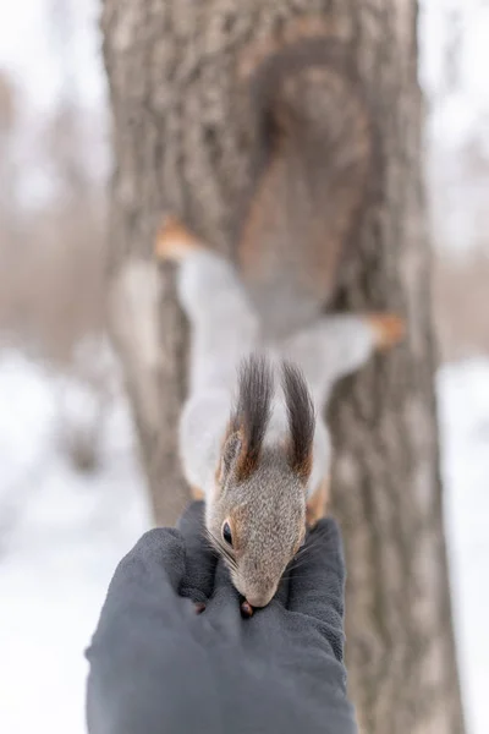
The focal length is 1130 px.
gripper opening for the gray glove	8 cm
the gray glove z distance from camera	36 cm
